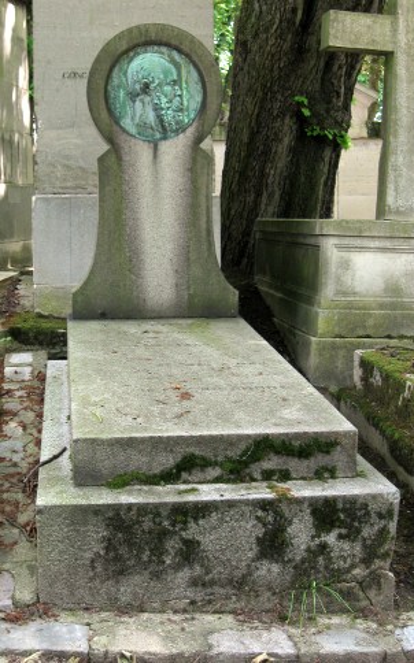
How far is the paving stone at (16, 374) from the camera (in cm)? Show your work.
Endpoints: (3, 374), (32, 373)
Actual span: about 17.5 cm
Span in pixels = sqrt((32 - 3)^2 + (374 - 373)^2) = 29 px
Focal length: about 860 px
Depth = focal length * actual span / span in pixels = 860 * 17.5 / 29 = 519.0 cm
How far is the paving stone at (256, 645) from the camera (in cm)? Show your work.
Endpoints: (208, 645), (294, 645)
Actual span: about 27.5 cm
Span in pixels = 294 - 208 = 86 px
Depth = focal length * actual span / span in pixels = 860 * 27.5 / 86 = 275.0 cm
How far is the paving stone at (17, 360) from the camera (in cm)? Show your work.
Endpoints: (4, 359), (33, 358)
Actual span: about 18.3 cm
Span in pixels = sqrt((33 - 4)^2 + (359 - 358)^2) = 29 px
Depth = focal length * actual span / span in pixels = 860 * 18.3 / 29 = 542.7 cm
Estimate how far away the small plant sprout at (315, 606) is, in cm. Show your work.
Endpoints: (285, 620), (349, 603)
Actual span: about 22.7 cm
Span in pixels = sqrt((349 - 285)^2 + (620 - 603)^2) = 66 px
Depth = focal length * actual span / span in pixels = 860 * 22.7 / 66 = 295.8 cm
